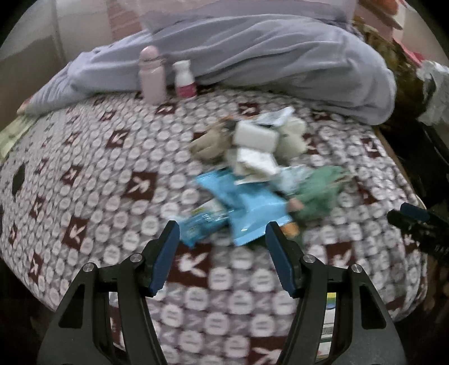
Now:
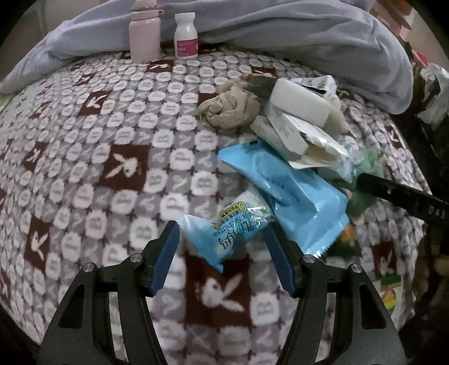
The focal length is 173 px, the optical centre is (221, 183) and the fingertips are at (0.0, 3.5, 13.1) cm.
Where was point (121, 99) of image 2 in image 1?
[138, 137]
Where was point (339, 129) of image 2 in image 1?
[297, 151]
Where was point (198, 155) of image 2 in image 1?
[188, 178]
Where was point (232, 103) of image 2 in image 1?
[209, 141]
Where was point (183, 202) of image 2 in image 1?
[175, 208]
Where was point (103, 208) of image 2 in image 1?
[125, 210]
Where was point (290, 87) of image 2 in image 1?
[243, 128]
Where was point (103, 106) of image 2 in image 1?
[125, 142]
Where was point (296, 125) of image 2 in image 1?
[243, 155]
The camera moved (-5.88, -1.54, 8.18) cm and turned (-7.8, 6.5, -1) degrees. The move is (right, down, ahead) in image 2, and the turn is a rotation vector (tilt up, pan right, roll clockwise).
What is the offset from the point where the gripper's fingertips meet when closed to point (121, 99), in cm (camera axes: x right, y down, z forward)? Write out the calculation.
In image 1: (138, 137)
Lens distortion: too large to triangulate
Depth by eye ≈ 20.9 cm
Right of the camera ≈ -15.2 cm
Down from the camera ≈ -12.7 cm
Offset = (right, down, depth) - fingertips = (-15.2, -12.7, 20.9) - (0.0, 3.5, 13.1) = (-15.2, -16.2, 7.8) cm
Between the fingers? no
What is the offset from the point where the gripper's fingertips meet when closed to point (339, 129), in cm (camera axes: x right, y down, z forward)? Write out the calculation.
In image 1: (297, 151)
Lens distortion: too large to triangulate
Depth by eye ≈ 17.8 cm
Right of the camera ≈ 15.2 cm
Down from the camera ≈ -7.0 cm
Offset = (right, down, depth) - fingertips = (15.2, -7.0, 17.8) - (0.0, 3.5, 13.1) = (15.2, -10.5, 4.7) cm
Between the fingers? no
